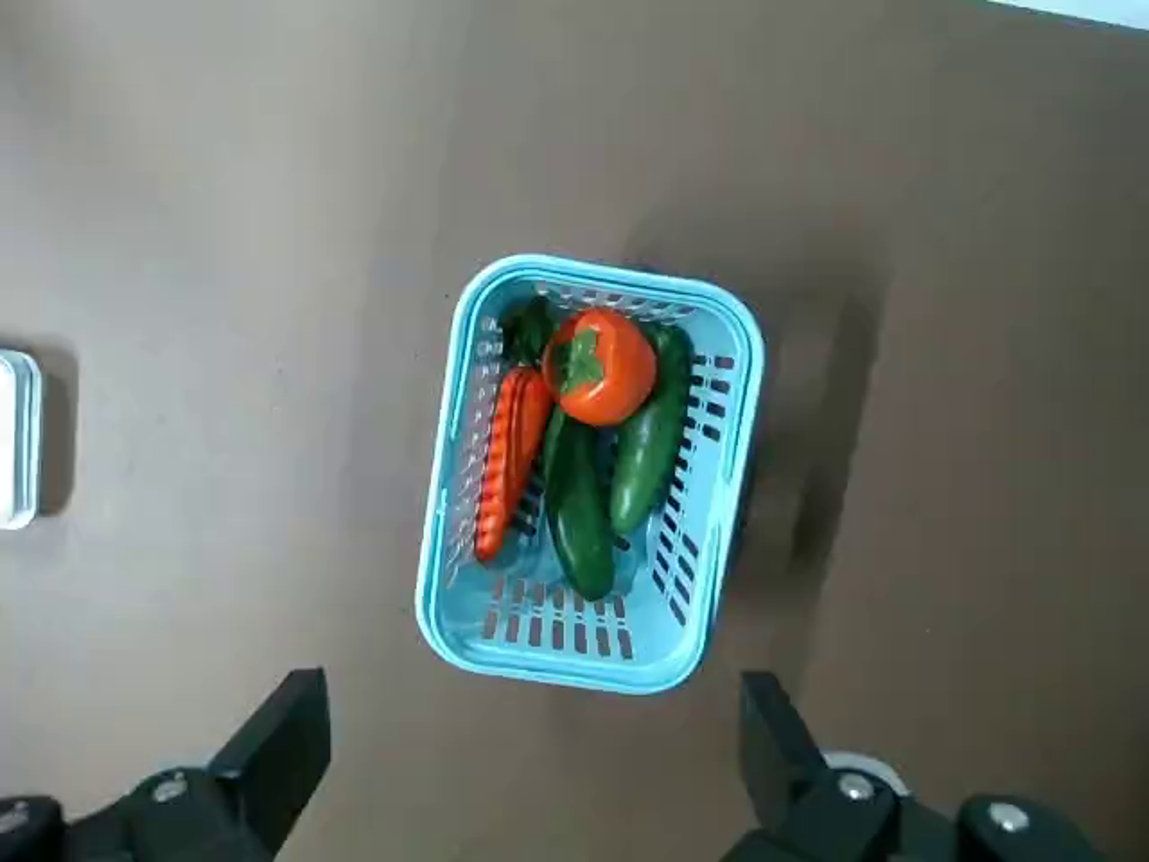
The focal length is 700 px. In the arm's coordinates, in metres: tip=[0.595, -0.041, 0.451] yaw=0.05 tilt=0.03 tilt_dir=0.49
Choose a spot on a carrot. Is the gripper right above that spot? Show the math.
Carrot: at (525, 395)
Where the gripper would land: (554, 449)
Offset right in the image: about -0.022 m
Offset up in the image: about 0.044 m
Image right, in the arm's axes = (cos(yaw), sin(yaw)) = (cos(0.05), sin(0.05)) = (0.999, 0.050)
Image up, in the arm's axes = (-sin(yaw), cos(yaw)) = (-0.050, 0.999)
Move = offset right * image right + offset up * image up = -0.022 * (0.999, 0.050) + 0.044 * (-0.050, 0.999) = (-0.024, 0.043) m
Target = tip + move = (0.595, -0.041) + (-0.024, 0.043) = (0.571, 0.002) m
Distance to move = sqrt((-0.024)^2 + 0.043^2) = 0.049 m
Lined up (within 0.02 m)? 0.049 >= 0.02, so no
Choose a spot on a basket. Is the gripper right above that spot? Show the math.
Basket: at (505, 618)
Where the gripper would land: (554, 449)
Offset right in the image: about -0.038 m
Offset up in the image: about -0.119 m
Image right, in the arm's axes = (cos(yaw), sin(yaw)) = (cos(0.05), sin(0.05)) = (0.999, 0.050)
Image up, in the arm's axes = (-sin(yaw), cos(yaw)) = (-0.050, 0.999)
Move = offset right * image right + offset up * image up = -0.038 * (0.999, 0.050) + (-0.119) * (-0.050, 0.999) = (-0.032, -0.121) m
Target = tip + move = (0.595, -0.041) + (-0.032, -0.121) = (0.563, -0.162) m
Distance to move = sqrt((-0.032)^2 + (-0.121)^2) = 0.125 m
Lined up (within 0.02 m)? 0.125 >= 0.02, so no
